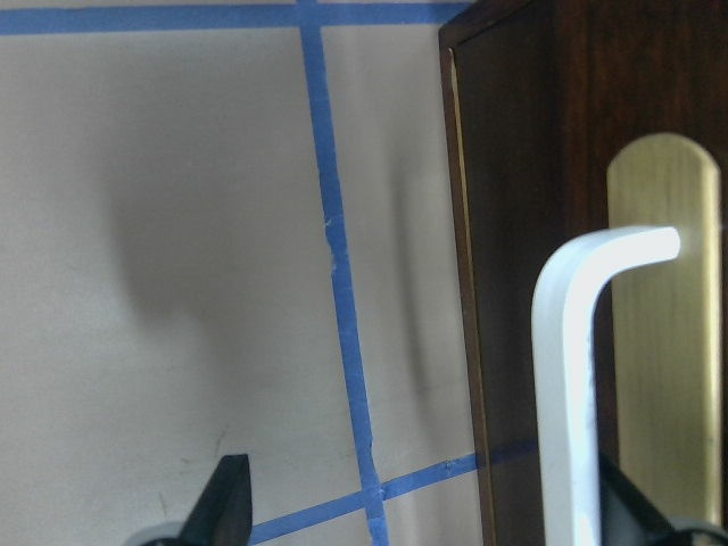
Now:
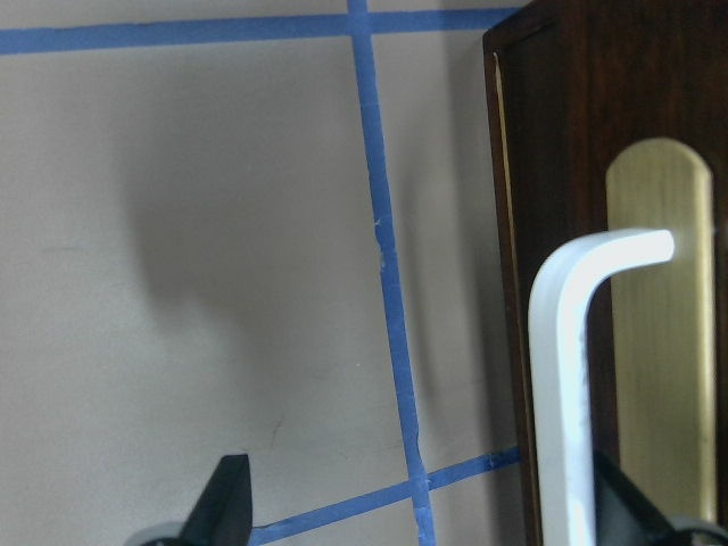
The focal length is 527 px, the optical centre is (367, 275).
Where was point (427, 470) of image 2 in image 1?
[381, 479]
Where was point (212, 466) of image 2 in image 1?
[151, 479]
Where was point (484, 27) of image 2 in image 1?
[439, 22]
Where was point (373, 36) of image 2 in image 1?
[323, 29]
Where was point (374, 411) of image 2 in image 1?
[325, 419]
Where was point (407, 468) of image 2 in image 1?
[360, 477]
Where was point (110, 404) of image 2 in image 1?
[39, 415]
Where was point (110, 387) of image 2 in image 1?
[39, 396]
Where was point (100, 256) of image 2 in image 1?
[26, 257]
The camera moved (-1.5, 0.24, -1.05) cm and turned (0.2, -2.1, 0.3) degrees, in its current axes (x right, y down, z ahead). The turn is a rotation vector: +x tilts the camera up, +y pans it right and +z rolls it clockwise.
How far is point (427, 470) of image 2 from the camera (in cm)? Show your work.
Match in image 1: (381, 479)
Lens distortion: small
Without the rotation = (381, 479) rotated by (-0.2, 2.1, -0.3) degrees = (401, 481)
Disparity in x = 401 - 427 = -26 px
Pixels from centre = 401 - 367 = 34 px
Depth = (focal length × move right - pixels from centre × move ahead) / disparity = (527 × (-1.5) - 34 × (-1.05)) / (-26) = (-790.5 - (-35.7)) / (-26) = -754.8 / (-26) = 29.0 cm
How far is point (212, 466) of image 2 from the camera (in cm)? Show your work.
Match in image 1: (151, 479)
Lens distortion: small
Without the rotation = (151, 479) rotated by (-0.2, 2.1, -0.3) degrees = (174, 479)
Disparity in x = 174 - 212 = -38 px
Pixels from centre = 174 - 367 = -193 px
Depth = (focal length × move right - pixels from centre × move ahead) / disparity = (527 × (-1.5) - (-193) × (-1.05)) / (-38) = (-790.5 - 202.65) / (-38) = -993.15 / (-38) = 26.1 cm
